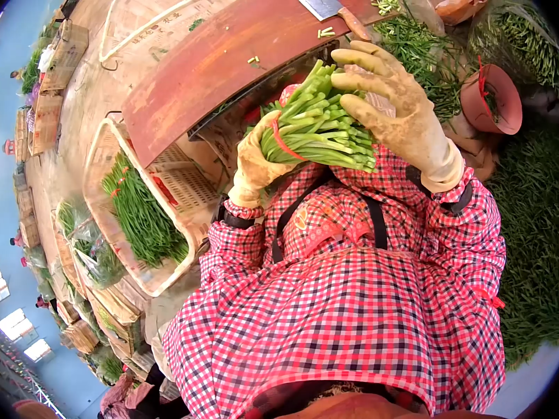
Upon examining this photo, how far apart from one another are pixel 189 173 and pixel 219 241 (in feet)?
1.885

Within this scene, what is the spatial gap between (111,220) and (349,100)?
1.104 metres

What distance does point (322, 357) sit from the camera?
0.452 ft

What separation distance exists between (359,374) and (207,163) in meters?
0.939

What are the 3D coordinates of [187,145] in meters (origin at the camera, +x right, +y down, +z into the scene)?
(-0.435, -0.301, 0.931)

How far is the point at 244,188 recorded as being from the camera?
383mm

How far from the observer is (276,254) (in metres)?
0.405

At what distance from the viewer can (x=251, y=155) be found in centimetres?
34.8

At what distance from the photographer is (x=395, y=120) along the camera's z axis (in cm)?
16.8

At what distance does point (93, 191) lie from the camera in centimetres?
77.7

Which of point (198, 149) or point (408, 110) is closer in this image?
point (408, 110)

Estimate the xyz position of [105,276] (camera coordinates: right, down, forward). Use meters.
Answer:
(-0.811, 0.324, 0.733)

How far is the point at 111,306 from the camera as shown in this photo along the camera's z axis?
1.015 meters

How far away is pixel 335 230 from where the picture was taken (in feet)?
1.003

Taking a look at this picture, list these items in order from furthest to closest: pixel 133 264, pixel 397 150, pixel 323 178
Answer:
pixel 133 264 > pixel 323 178 > pixel 397 150

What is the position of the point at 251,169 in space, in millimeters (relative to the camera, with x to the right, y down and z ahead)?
(-47, -69, 363)

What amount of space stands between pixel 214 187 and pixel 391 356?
933mm

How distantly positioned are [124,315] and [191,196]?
3.529 ft

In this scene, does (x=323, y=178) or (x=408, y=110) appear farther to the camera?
(x=323, y=178)

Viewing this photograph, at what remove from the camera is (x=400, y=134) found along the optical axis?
168 millimetres

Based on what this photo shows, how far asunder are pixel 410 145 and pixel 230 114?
0.733 metres

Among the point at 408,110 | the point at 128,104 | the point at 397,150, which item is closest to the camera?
the point at 408,110

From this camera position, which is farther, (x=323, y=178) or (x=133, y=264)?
(x=133, y=264)
